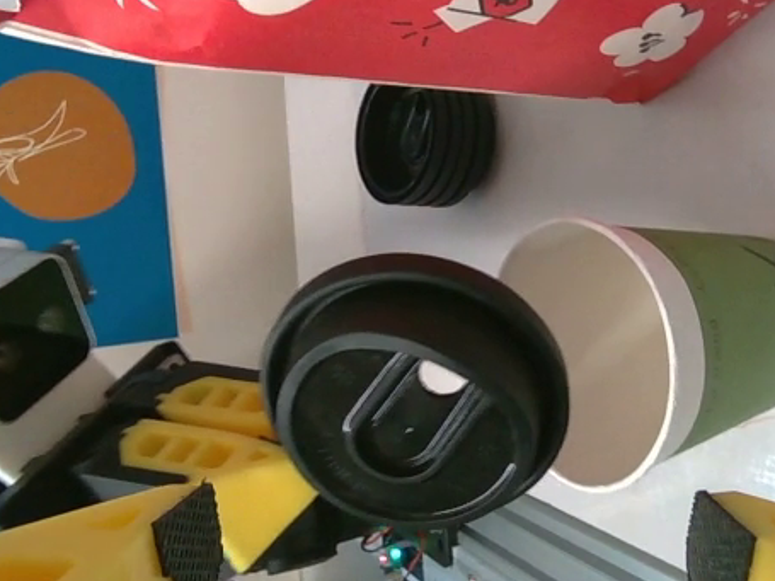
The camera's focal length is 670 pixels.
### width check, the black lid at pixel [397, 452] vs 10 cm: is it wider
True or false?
False

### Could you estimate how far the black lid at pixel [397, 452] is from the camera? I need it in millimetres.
176 mm

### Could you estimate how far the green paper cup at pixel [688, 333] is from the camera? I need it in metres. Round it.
0.18 m

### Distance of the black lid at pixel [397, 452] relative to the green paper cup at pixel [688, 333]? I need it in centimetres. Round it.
8 cm

